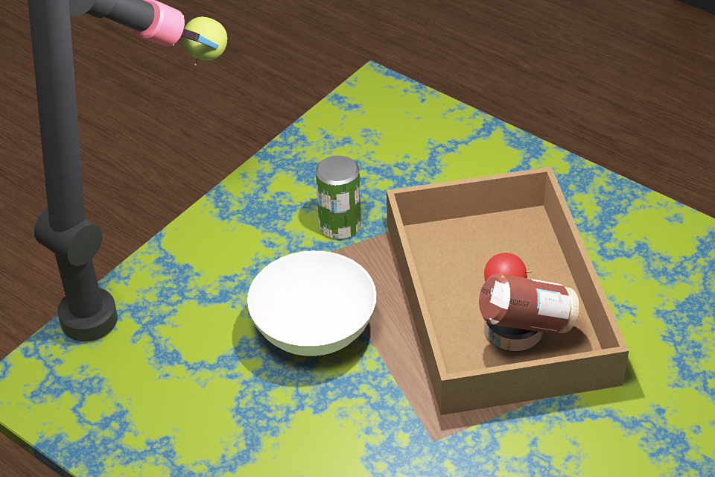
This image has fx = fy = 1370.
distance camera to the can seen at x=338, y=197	2.06m.
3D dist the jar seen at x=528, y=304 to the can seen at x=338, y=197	0.36m.
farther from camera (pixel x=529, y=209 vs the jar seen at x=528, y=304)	Pixel x=529, y=209.
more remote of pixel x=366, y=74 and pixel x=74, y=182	Pixel x=366, y=74.
